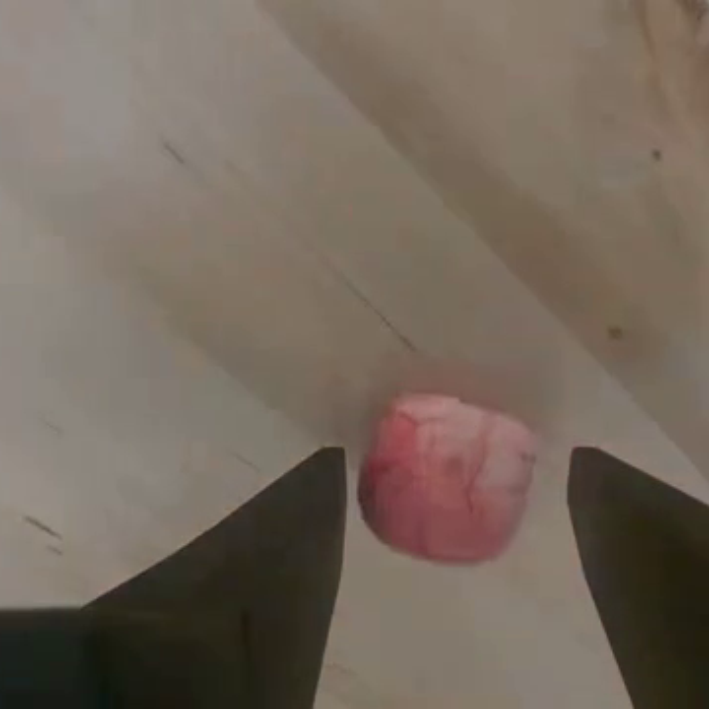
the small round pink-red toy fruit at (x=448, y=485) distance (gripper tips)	0.8 centimeters
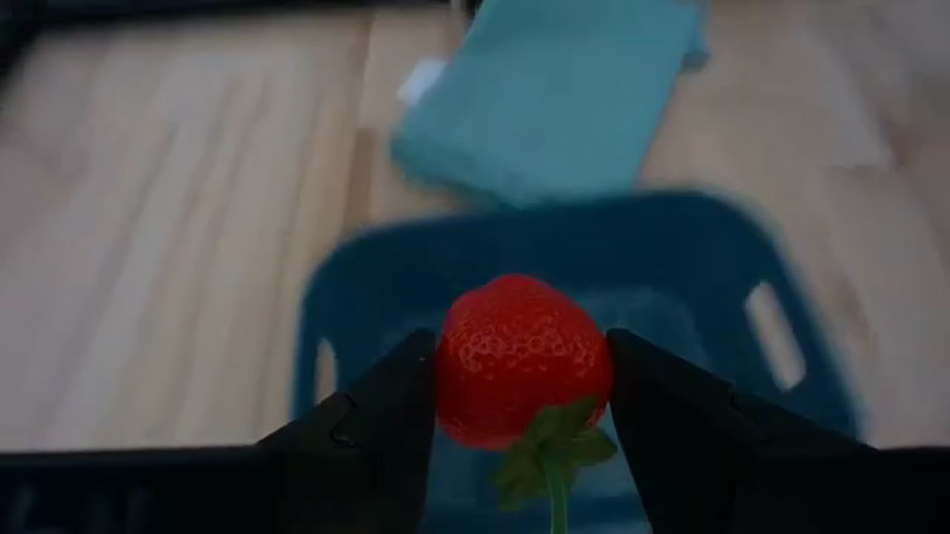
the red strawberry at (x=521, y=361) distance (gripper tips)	1.7 centimeters
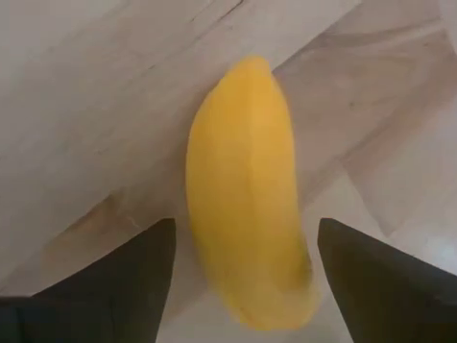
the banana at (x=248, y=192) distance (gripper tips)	2.9 centimeters
